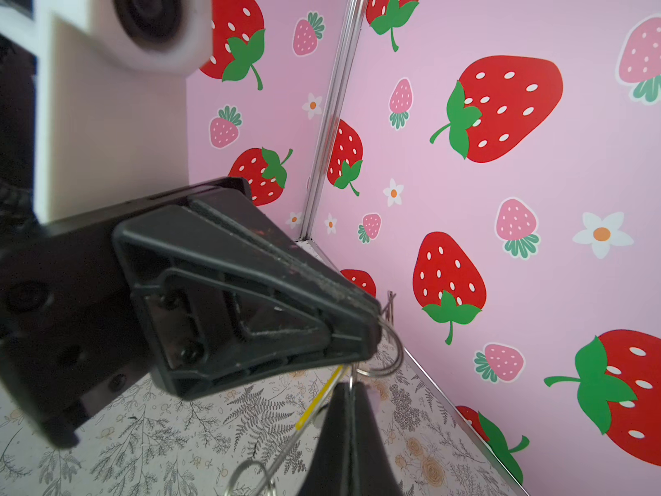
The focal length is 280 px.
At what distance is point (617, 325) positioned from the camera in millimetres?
368

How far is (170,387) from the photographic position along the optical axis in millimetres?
106

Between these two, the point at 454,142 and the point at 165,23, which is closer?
the point at 165,23

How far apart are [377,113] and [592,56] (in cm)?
41.2

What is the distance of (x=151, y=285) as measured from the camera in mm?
90

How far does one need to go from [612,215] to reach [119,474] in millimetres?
739

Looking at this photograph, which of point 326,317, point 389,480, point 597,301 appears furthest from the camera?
point 597,301

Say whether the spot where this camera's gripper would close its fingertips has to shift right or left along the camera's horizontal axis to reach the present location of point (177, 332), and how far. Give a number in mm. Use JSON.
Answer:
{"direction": "left", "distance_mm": 59}

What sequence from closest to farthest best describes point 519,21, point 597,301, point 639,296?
1. point 639,296
2. point 597,301
3. point 519,21

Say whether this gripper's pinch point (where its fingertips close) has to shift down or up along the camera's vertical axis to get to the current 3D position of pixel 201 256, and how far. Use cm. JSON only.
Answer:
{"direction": "up", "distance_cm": 4.6}

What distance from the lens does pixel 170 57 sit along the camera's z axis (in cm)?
8.9

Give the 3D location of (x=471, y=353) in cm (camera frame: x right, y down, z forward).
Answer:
(28.9, 20.1, 55.1)

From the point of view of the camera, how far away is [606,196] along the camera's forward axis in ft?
1.19

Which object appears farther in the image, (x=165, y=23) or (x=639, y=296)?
(x=639, y=296)

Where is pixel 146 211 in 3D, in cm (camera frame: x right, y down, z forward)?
(-6.0, -1.1, 9.6)

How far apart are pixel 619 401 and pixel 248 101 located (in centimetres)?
86.7

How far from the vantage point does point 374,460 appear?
0.06 meters

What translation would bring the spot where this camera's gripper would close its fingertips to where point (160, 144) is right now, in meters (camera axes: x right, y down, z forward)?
(-0.071, -0.086, 0.017)

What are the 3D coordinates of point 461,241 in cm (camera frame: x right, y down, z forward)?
(26.6, -1.3, 54.4)

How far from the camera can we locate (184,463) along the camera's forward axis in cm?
41.0

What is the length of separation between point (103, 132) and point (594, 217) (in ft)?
1.76

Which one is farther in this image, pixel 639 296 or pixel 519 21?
pixel 519 21

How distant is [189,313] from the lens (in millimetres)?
103

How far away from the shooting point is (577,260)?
397 mm

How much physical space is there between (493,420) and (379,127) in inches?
25.52

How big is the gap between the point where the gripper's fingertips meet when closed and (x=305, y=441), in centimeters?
44.5

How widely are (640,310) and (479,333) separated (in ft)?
0.78
